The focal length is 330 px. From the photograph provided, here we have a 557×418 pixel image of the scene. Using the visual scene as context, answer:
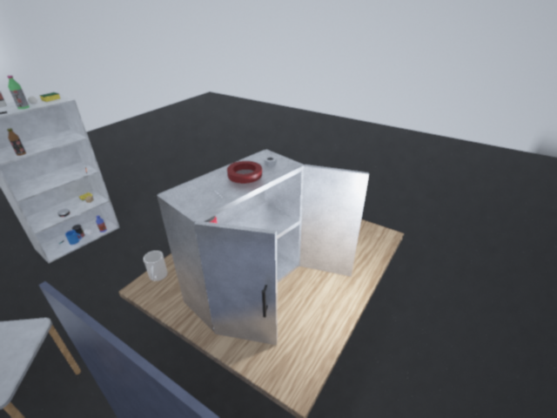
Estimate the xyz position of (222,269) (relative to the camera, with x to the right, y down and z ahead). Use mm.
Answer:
(-161, 173, 942)

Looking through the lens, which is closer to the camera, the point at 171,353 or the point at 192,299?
the point at 192,299

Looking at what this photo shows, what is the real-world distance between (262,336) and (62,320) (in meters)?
0.672

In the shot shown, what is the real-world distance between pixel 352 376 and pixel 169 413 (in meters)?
1.304

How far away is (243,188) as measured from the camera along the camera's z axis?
3.325 feet

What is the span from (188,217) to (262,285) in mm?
284

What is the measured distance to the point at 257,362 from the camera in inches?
41.24

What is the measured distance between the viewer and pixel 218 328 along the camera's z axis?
1.109m

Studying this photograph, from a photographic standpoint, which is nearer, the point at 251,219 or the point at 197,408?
the point at 197,408

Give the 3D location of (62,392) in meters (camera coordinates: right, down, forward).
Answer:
(-1.196, 1.013, 1.817)

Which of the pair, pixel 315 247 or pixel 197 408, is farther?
pixel 315 247

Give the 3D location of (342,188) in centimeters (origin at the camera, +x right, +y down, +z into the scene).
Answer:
(22.2, -7.1, 114.0)

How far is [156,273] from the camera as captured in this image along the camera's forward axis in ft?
4.321

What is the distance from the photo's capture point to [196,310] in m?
1.181

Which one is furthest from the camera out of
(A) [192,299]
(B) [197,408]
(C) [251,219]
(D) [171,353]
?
(D) [171,353]

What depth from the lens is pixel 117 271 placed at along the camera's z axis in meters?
2.588

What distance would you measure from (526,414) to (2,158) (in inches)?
139.12

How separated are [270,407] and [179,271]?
1083mm

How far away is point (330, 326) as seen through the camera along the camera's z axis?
115.9cm

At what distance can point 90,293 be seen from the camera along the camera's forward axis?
2.398m

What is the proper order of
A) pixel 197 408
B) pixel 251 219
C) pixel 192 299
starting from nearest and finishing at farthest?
pixel 197 408
pixel 192 299
pixel 251 219

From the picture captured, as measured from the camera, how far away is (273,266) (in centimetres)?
89.3

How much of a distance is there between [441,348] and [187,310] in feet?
5.371
